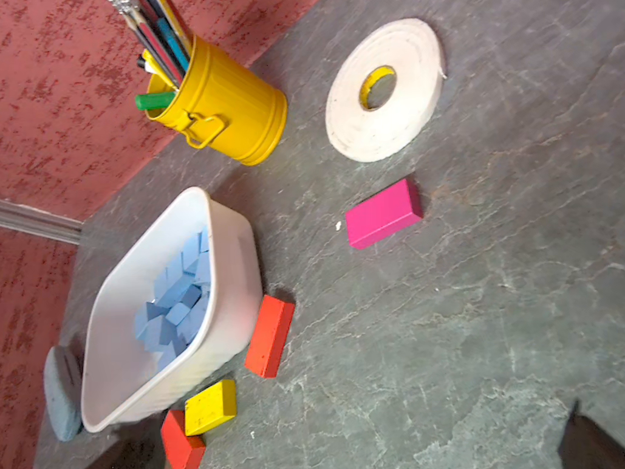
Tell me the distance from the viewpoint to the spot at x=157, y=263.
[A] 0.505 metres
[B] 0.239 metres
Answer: A
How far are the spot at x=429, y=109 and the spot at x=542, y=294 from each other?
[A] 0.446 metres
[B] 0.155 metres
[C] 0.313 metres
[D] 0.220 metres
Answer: B
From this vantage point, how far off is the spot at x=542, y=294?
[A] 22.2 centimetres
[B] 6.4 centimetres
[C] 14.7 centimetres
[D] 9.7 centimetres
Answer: A
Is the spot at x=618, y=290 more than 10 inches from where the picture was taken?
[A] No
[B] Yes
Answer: A
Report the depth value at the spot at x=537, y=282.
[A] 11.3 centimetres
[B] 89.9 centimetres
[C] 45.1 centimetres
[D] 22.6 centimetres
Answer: D
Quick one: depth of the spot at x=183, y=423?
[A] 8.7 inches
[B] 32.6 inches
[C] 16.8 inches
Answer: C
